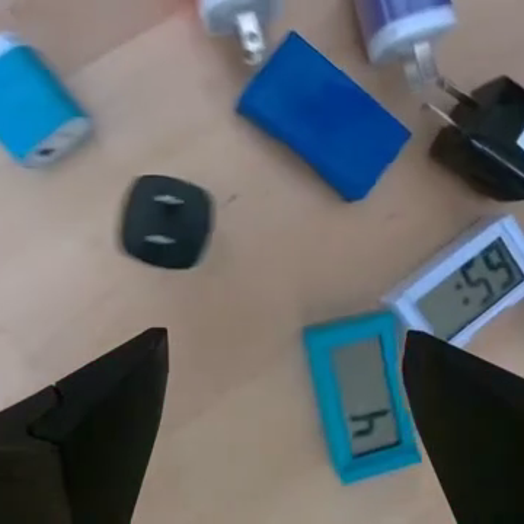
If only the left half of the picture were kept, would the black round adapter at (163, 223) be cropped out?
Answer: no
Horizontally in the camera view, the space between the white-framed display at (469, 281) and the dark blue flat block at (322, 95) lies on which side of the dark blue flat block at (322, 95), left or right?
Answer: right
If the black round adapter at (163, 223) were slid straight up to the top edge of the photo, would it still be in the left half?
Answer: yes
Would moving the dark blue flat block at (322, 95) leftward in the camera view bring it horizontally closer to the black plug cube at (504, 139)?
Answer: no
